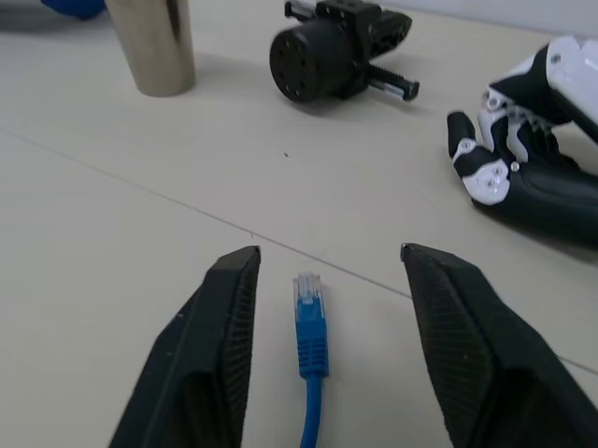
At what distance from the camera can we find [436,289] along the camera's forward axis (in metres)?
0.08

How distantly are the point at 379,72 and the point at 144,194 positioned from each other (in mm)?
185

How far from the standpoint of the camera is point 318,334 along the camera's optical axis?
13.7 centimetres

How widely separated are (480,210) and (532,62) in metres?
0.08

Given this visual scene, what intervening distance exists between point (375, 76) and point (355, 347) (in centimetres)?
20.7

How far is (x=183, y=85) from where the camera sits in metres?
0.29

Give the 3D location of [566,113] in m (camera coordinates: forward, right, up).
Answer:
(0.177, 0.132, 0.054)

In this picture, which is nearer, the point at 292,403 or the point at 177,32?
the point at 292,403

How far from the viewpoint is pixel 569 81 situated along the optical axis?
169 mm

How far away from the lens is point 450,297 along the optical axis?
0.07 metres

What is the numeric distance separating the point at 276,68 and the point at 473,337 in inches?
9.51

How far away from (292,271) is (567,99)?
151 mm

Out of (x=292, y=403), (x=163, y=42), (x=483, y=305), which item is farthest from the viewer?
(x=163, y=42)

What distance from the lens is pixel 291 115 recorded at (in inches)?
10.57

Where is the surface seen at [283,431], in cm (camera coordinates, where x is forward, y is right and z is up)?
(11.8, -0.4, -6.7)

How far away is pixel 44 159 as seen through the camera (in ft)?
0.74

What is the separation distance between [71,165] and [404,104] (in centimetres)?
23.5

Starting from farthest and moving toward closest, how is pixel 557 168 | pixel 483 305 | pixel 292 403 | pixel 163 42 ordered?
pixel 163 42, pixel 557 168, pixel 292 403, pixel 483 305

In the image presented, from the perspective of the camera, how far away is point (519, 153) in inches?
7.83

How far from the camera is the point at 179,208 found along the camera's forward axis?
0.648ft

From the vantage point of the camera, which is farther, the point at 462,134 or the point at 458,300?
the point at 462,134

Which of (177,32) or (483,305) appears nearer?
(483,305)

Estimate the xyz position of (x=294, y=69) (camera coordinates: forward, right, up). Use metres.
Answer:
(0.250, 0.000, 0.105)
